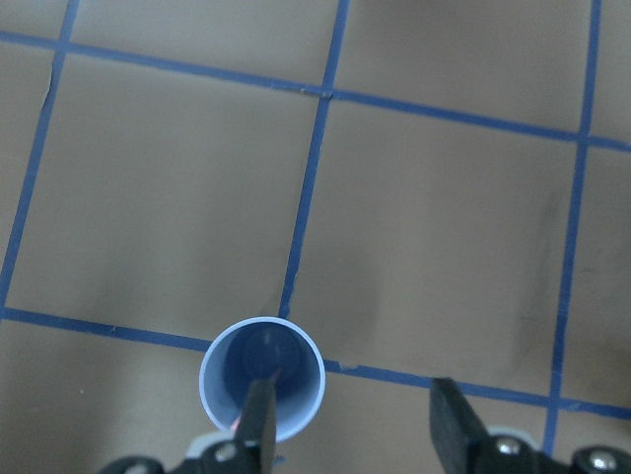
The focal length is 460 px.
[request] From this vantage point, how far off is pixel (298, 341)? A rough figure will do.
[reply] 388mm
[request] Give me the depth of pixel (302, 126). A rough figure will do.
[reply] 409mm
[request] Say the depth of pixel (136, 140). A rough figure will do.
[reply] 403mm
